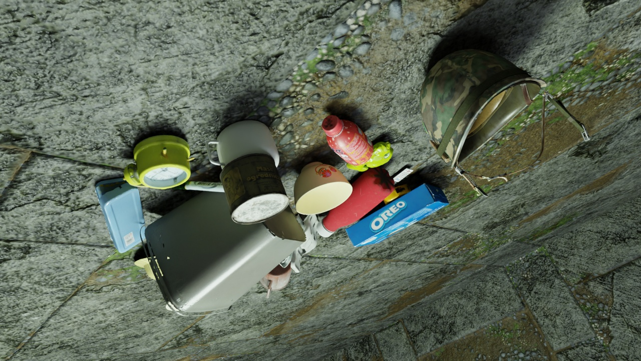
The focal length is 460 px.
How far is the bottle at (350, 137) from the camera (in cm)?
81.8
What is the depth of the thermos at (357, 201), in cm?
106.3
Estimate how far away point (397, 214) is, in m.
1.174
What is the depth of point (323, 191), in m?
0.874
